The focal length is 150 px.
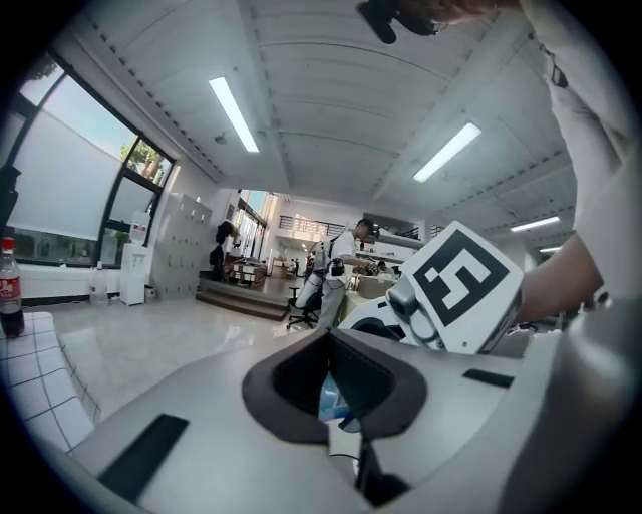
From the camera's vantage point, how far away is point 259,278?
12.935 feet

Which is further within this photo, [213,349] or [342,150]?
[342,150]

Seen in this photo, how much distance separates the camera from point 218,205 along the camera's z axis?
337.9 centimetres

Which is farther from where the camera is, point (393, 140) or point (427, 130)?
point (393, 140)

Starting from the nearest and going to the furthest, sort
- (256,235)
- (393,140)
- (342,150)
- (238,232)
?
1. (393,140)
2. (342,150)
3. (238,232)
4. (256,235)

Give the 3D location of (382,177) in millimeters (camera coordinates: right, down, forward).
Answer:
(1113, -1521, 2594)

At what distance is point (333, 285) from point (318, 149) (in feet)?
7.02

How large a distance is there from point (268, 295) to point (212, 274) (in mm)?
1651

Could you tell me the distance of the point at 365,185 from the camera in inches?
117.79

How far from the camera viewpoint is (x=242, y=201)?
433.4 centimetres

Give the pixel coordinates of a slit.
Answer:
[330, 387]

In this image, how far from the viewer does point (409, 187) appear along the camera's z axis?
2.69 metres

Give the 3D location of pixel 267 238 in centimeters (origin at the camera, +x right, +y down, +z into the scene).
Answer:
(-189.2, -62.4, 488.0)

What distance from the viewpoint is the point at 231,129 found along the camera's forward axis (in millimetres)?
1713

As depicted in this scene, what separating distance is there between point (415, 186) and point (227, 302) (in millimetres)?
4204

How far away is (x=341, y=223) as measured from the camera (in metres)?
5.06

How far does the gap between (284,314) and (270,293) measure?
2.510 ft

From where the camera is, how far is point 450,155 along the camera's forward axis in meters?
1.25
